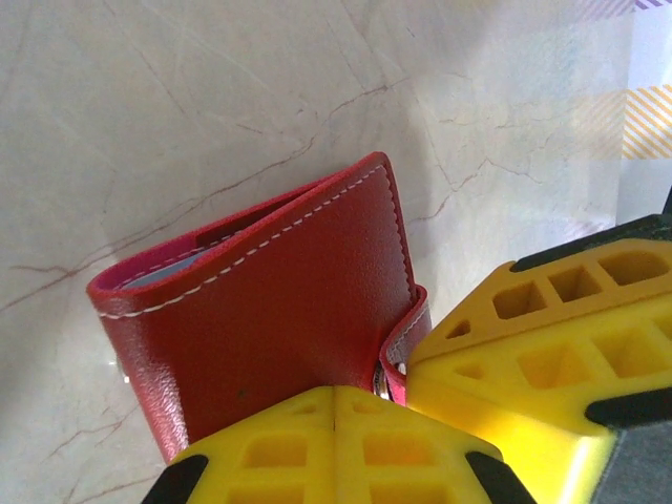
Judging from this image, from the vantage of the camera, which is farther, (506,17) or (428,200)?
(506,17)

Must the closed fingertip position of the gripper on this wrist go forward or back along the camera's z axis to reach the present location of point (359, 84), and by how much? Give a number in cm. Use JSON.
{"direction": "forward", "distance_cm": 2.1}

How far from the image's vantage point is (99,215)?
0.07m

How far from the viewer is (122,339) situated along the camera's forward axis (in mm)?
61

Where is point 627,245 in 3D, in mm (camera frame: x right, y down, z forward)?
(67, -2, 92)

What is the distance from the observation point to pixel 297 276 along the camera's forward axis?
0.08 m

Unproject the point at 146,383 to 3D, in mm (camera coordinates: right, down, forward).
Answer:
(-29, 20, 64)

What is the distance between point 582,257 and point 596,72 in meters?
0.33

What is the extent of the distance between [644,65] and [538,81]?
41.3 centimetres

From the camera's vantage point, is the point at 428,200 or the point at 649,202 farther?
the point at 649,202

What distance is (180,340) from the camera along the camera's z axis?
6.3cm

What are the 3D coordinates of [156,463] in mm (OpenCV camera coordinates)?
(-34, 42, 81)

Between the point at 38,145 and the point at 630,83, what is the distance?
0.66 metres

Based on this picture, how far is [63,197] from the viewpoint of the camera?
6.3 centimetres

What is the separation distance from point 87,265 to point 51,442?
0.03m

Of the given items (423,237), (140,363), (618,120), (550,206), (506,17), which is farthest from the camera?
(618,120)

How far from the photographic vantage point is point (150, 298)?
0.194 feet

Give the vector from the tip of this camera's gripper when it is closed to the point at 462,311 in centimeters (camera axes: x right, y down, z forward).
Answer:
(3.1, -2.1, 0.5)

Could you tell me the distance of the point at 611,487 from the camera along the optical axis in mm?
66

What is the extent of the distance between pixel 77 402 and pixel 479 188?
0.17m

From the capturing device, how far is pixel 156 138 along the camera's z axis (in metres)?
0.07

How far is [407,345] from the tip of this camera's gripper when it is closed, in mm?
29

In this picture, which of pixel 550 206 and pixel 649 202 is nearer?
pixel 550 206

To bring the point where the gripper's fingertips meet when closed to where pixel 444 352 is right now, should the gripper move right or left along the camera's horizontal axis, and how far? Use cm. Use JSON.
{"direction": "right", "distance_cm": 2.4}

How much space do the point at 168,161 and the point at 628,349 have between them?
91mm

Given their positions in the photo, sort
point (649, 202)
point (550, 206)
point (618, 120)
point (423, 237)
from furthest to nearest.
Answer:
point (649, 202)
point (618, 120)
point (550, 206)
point (423, 237)

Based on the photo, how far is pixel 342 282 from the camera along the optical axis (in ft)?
0.29
